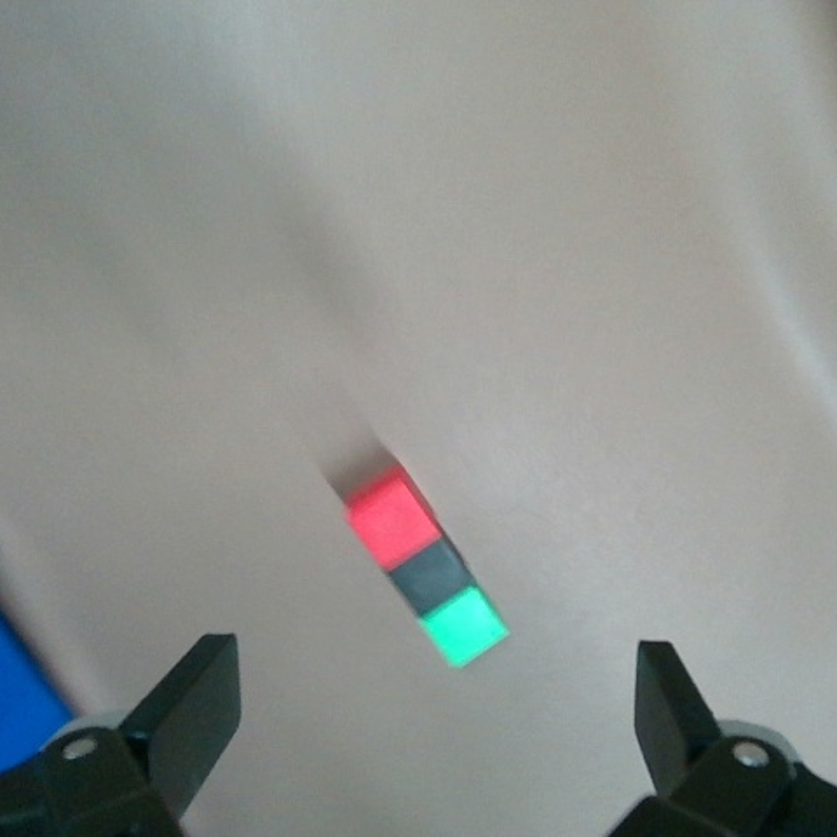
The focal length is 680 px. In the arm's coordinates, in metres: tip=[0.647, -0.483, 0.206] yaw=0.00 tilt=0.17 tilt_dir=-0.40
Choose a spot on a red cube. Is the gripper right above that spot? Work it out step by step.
Red cube: at (386, 517)
Where the gripper would land: (404, 488)
Gap right in the image: about -0.010 m
Gap up in the image: about -0.015 m
Image right, in the arm's axes = (cos(yaw), sin(yaw)) = (cos(0.00), sin(0.00)) = (1.000, 0.000)
Image up, in the arm's axes = (-sin(yaw), cos(yaw)) = (0.000, 1.000)
Move = gap right * image right + gap up * image up = -0.010 * (1.000, 0.000) + (-0.015) * (0.000, 1.000) = (-0.010, -0.015) m
Goal = tip + move = (0.647, -0.483) + (-0.010, -0.015) = (0.637, -0.498) m
Length of the move = sqrt((-0.010)^2 + (-0.015)^2) = 0.018 m
Lined up (within 0.02 m)? 0.018 < 0.02, so yes
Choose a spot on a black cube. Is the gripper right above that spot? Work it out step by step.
Black cube: at (428, 572)
Where the gripper would land: (404, 488)
Gap right in the image: about 0.012 m
Gap up in the image: about -0.048 m
Image right, in the arm's axes = (cos(yaw), sin(yaw)) = (cos(0.00), sin(0.00)) = (1.000, 0.000)
Image up, in the arm's axes = (-sin(yaw), cos(yaw)) = (0.000, 1.000)
Move = gap right * image right + gap up * image up = 0.012 * (1.000, 0.000) + (-0.048) * (0.000, 1.000) = (0.012, -0.048) m
Goal = tip + move = (0.647, -0.483) + (0.012, -0.048) = (0.659, -0.531) m
Length of the move = sqrt(0.012^2 + (-0.048)^2) = 0.049 m
Lined up (within 0.02 m)? 0.049 >= 0.02, so no
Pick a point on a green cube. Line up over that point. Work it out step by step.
Green cube: at (468, 630)
Where the gripper would land: (404, 488)
Gap right in the image: about 0.033 m
Gap up in the image: about -0.085 m
Image right, in the arm's axes = (cos(yaw), sin(yaw)) = (cos(0.00), sin(0.00)) = (1.000, 0.000)
Image up, in the arm's axes = (-sin(yaw), cos(yaw)) = (0.000, 1.000)
Move = gap right * image right + gap up * image up = 0.033 * (1.000, 0.000) + (-0.085) * (0.000, 1.000) = (0.033, -0.085) m
Goal = tip + move = (0.647, -0.483) + (0.033, -0.085) = (0.680, -0.568) m
Length of the move = sqrt(0.033^2 + (-0.085)^2) = 0.091 m
Lined up already (within 0.02 m)? 0.091 >= 0.02, so no
